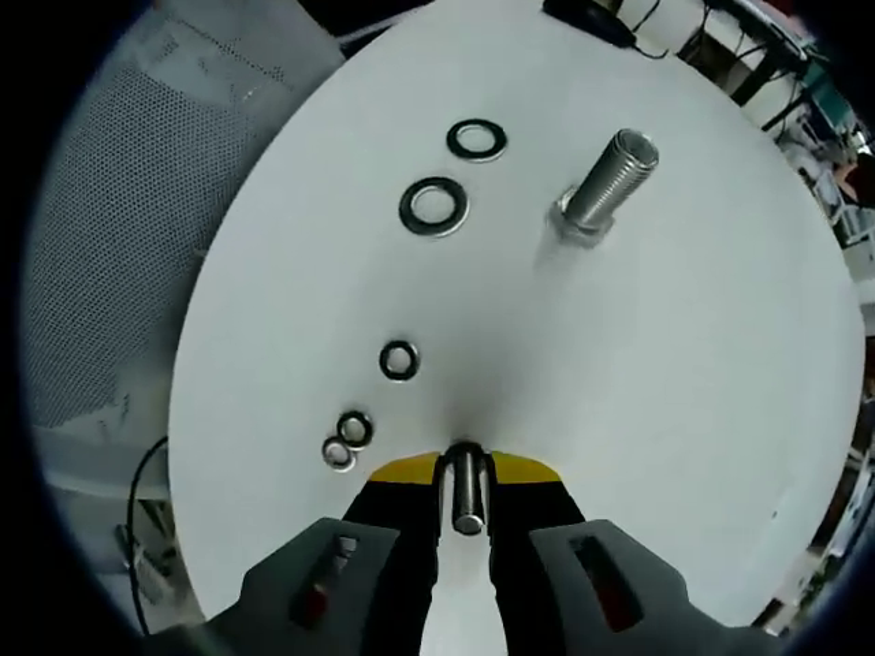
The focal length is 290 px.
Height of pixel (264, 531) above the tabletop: 0.0 cm
